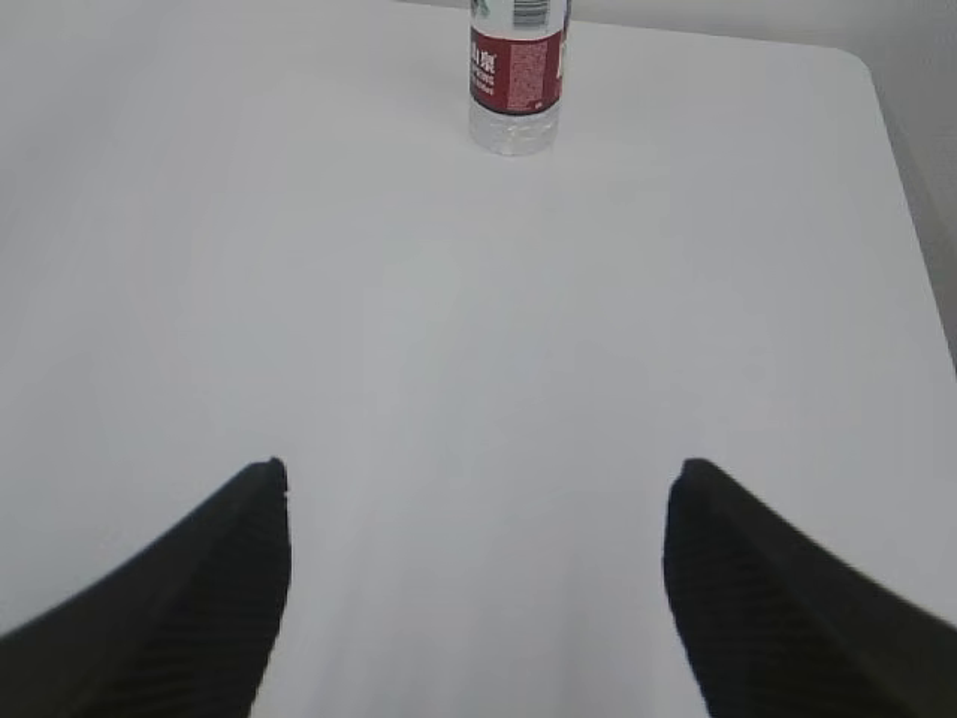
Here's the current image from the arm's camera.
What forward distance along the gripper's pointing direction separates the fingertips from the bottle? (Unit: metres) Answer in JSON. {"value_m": 0.376}
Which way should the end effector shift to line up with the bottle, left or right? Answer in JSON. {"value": "right"}
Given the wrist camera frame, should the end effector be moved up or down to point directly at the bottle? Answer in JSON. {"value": "up"}
